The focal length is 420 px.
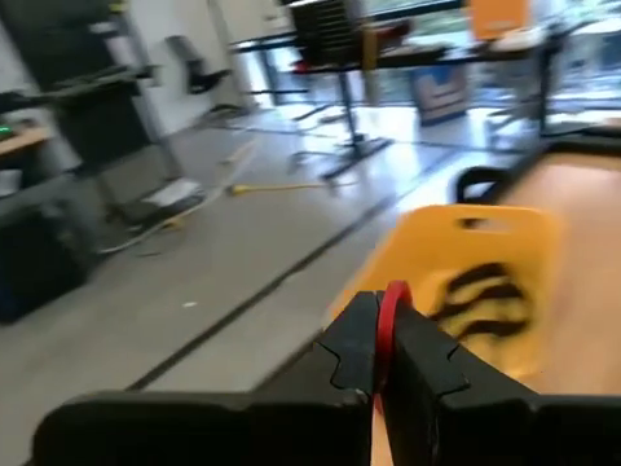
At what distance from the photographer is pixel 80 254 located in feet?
8.74

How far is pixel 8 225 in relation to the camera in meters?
2.27

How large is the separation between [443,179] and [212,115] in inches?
126.79

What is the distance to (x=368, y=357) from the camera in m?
0.07

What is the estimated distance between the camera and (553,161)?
0.60m

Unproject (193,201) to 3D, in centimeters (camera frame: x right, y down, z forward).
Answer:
(-86.9, -23.6, 319.1)

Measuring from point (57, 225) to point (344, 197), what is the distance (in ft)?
5.53

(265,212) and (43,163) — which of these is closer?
(265,212)

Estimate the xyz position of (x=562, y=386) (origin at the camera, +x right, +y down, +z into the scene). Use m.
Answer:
(0.188, 0.115, 0.298)

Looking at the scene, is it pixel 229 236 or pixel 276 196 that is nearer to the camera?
pixel 229 236

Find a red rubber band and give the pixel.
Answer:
(387, 317)

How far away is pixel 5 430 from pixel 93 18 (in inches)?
104.78

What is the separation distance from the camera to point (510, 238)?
38.1cm

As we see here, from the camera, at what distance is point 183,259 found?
2473 mm

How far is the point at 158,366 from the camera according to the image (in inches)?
67.25

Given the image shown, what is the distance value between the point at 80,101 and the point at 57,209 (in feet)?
2.90

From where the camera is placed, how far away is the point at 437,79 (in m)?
3.26
